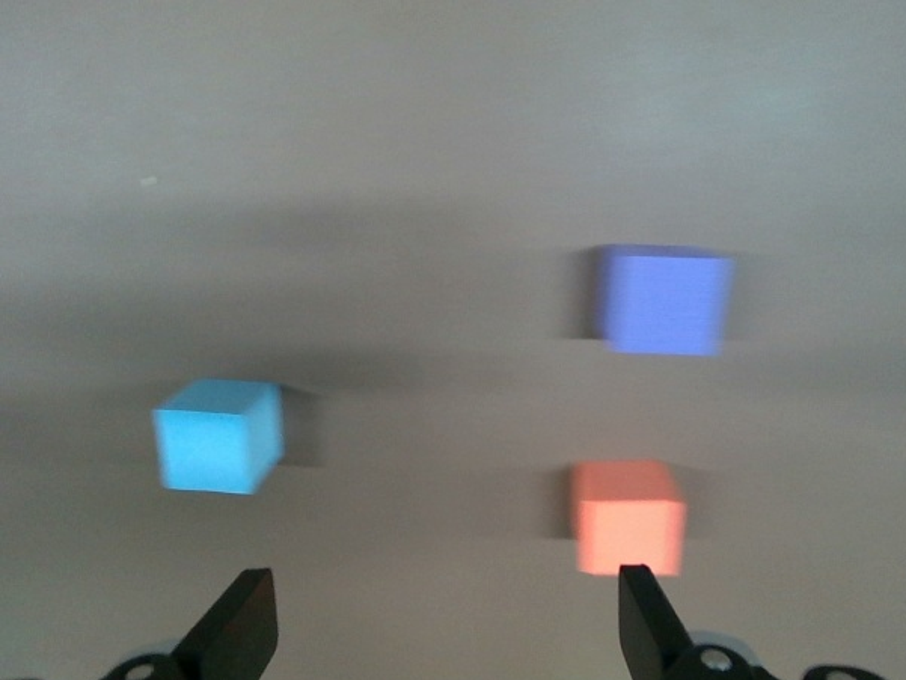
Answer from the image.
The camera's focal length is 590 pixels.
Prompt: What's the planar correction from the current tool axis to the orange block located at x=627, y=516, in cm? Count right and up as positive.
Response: 11.0, -7.1

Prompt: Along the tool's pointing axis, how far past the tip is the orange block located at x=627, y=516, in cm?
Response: 22.7

